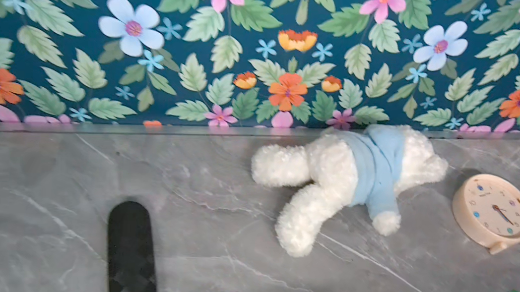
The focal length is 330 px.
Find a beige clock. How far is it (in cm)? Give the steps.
Location: (491, 207)
Edge pixels: (477, 175), (507, 247)
Span in pixels = sqrt((507 - 477)**2 + (247 - 175)**2) = 78 px
Physical span ~ 12.9 cm
Depth = focal length * physical span / span in pixels = 330 * 12.9 / 78 = 54.6 cm
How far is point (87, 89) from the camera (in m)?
0.56
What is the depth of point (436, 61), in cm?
58.9
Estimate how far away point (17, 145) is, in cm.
56.6
